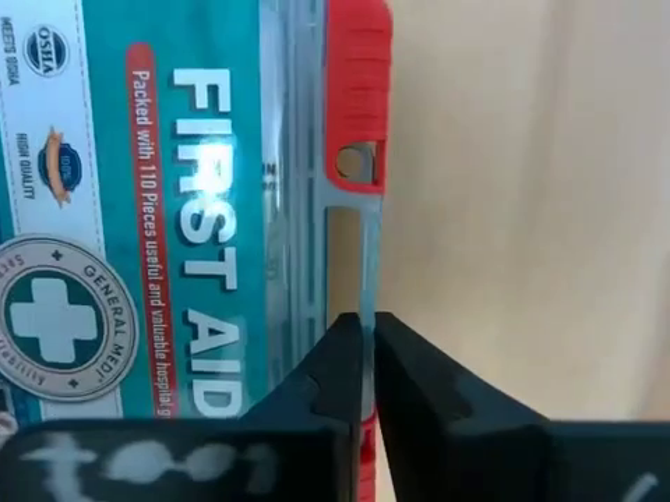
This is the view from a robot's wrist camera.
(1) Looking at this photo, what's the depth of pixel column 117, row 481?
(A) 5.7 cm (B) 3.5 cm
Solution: (B) 3.5 cm
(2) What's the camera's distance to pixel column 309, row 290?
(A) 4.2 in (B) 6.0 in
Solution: (A) 4.2 in
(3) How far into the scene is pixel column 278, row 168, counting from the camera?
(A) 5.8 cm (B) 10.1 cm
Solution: (B) 10.1 cm
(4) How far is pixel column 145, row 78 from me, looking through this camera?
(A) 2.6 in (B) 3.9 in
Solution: (B) 3.9 in
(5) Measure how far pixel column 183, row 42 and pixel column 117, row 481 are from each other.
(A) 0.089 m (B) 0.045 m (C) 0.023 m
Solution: (A) 0.089 m
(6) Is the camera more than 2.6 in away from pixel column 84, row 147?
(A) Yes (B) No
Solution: (A) Yes
